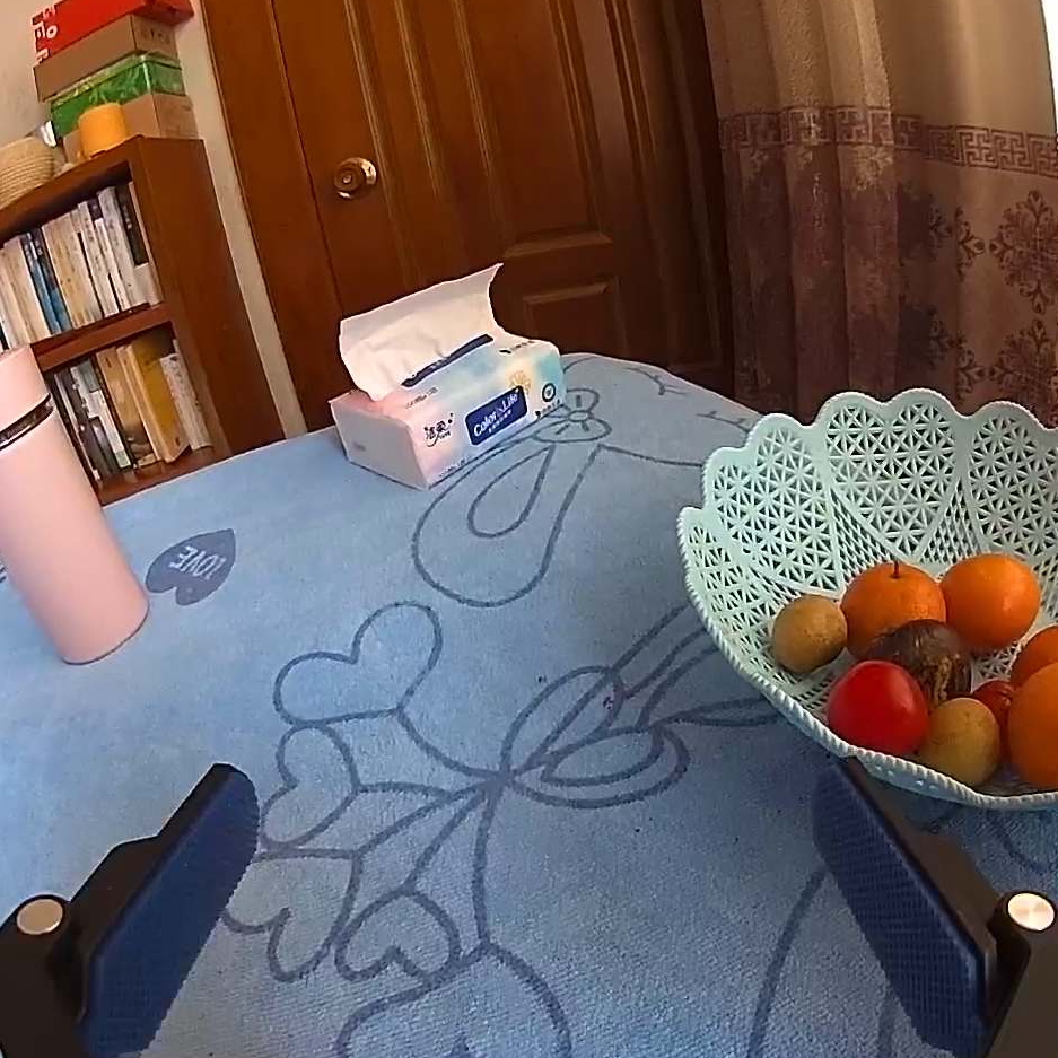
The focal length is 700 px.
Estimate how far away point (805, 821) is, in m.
0.186
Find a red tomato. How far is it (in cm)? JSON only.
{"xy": [876, 708], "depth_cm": 16.7}
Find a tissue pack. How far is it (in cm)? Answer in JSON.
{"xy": [499, 382], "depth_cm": 40.9}
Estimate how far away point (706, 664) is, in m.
0.248
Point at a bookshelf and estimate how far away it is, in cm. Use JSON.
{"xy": [199, 305], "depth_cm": 92.9}
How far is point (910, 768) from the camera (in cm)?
13.4
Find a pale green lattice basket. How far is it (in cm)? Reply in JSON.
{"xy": [908, 479], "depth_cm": 27.7}
